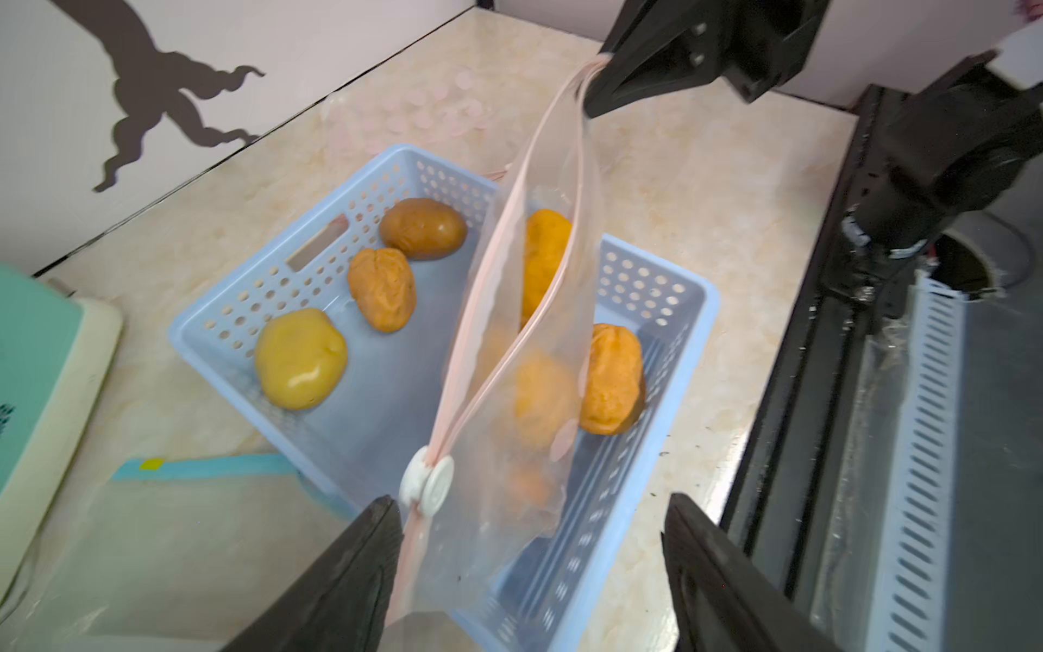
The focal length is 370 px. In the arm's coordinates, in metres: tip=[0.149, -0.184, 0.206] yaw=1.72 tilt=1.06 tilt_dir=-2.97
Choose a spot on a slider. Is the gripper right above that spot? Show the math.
Slider: pixel (427, 492)
Going straight down, the gripper lands at: (540, 553)
Gap right in the picture ≈ -0.028 m
Gap up in the picture ≈ 0.006 m
Picture right, in the arm's axes = (cos(yaw), sin(yaw)) = (cos(1.72), sin(1.72)) = (-0.149, 0.989)
Picture up, in the arm's axes = (-sin(yaw), cos(yaw)) = (-0.989, -0.149)
Move = gap right × picture right + gap up × picture up = -0.028 × (-0.149, 0.989) + 0.006 × (-0.989, -0.149) = (-0.002, -0.029) m
Target = tip + move = (0.149, -0.184) + (-0.002, -0.029) = (0.147, -0.213) m
Length of the move = √((-0.002)² + (-0.029)²) = 0.029 m
Lined up (within 0.02 m)? 0.029 ≥ 0.02, so no
